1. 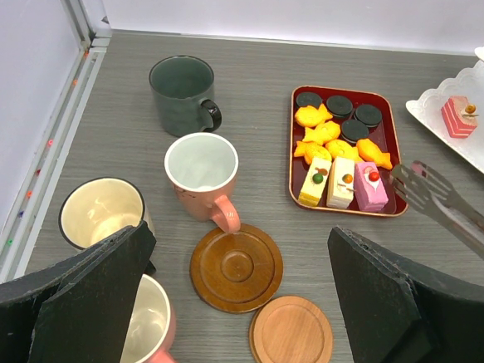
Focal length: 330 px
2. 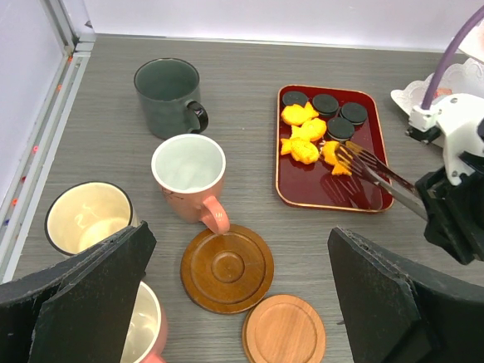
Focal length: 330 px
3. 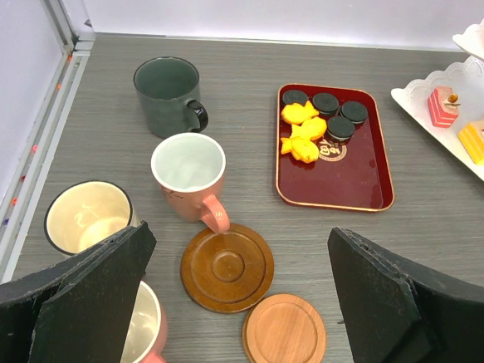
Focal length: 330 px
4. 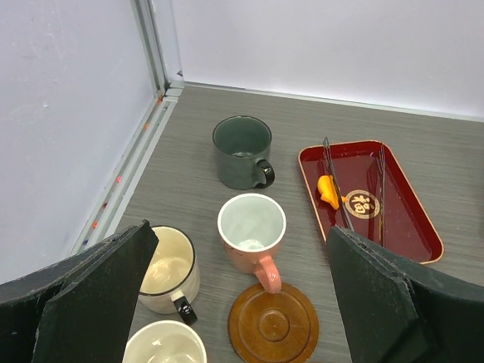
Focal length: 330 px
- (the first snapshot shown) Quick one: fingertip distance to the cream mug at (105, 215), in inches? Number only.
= 11.9
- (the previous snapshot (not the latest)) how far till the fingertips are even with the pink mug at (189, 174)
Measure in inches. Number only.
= 8.3
